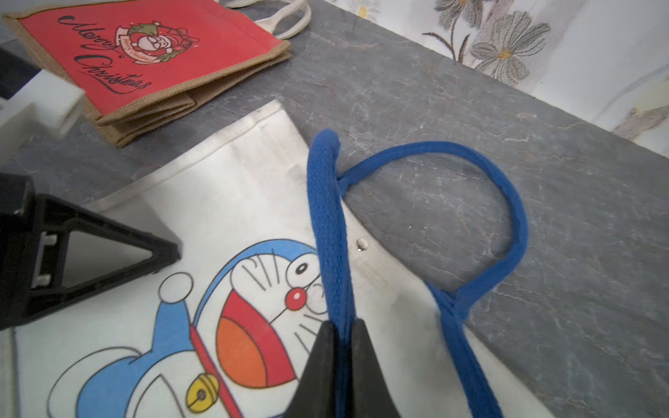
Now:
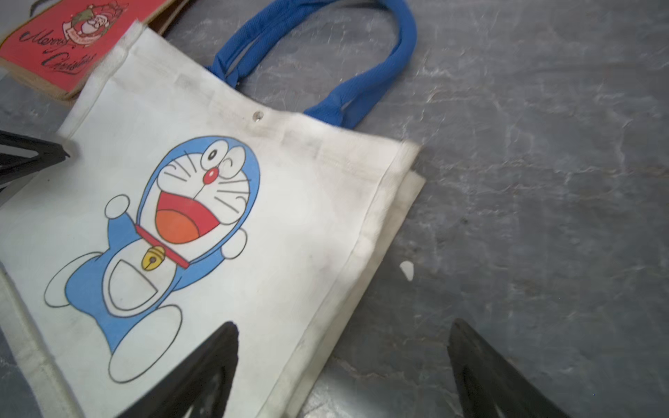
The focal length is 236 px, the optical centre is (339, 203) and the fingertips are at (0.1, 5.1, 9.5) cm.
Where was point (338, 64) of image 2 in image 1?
[407, 207]
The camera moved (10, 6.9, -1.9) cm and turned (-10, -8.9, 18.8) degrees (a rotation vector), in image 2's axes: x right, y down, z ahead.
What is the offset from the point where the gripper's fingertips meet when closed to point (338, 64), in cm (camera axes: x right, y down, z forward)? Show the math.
Match in image 1: (407, 207)
Lens distortion: small
Without the rotation = (407, 207) rotated by (10, 8.9, -18.8) degrees = (441, 135)
Shift in x = 441 - 338 = 103 px
Pixels from centre = 441 - 339 = 102 px
Depth = (focal length · move right - pixels from centre · move ahead) / shift = (236 · 10 - 102 · (-1.9)) / 103 = (2360 - (-193.8)) / 103 = 2553.8 / 103 = 24.8 cm
Right of the camera ≈ -0.2 cm
Down from the camera ≈ -13.7 cm
From the fingertips = (right, down, depth) - fingertips = (-0.2, -13.7, 24.8) - (0.1, 5.1, 9.5) = (-0.3, -18.8, 15.3) cm
Between the fingers? no
